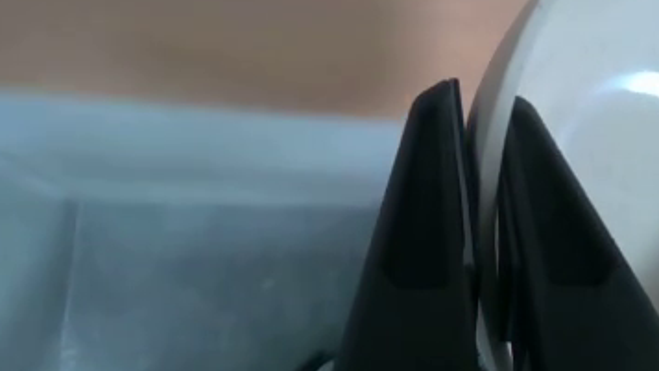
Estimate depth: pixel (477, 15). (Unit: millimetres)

Estimated at 305 millimetres.

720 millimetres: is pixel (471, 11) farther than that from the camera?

no

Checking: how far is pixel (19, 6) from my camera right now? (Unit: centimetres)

About 27.6 centimetres from the camera.

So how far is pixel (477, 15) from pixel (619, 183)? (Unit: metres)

0.176 metres or so.

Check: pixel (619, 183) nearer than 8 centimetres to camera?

no

